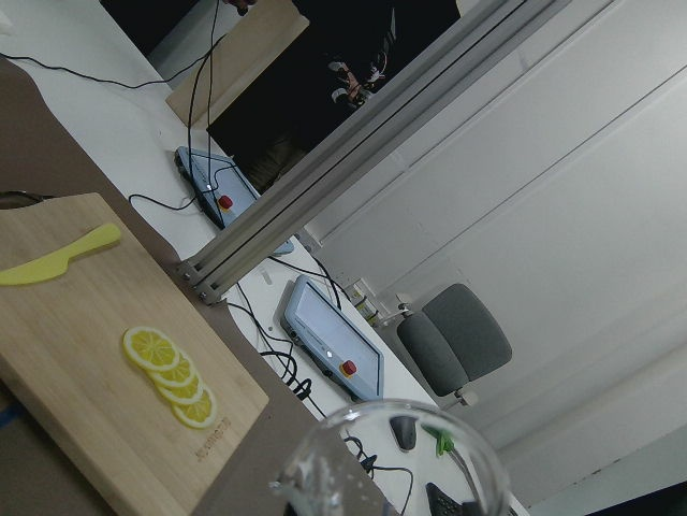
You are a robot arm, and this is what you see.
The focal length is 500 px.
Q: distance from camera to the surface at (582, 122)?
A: 7.4 ft
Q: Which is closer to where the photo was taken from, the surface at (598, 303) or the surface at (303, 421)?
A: The surface at (303, 421)
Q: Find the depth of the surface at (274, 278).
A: 3.6 ft
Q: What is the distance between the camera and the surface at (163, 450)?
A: 1.5 ft
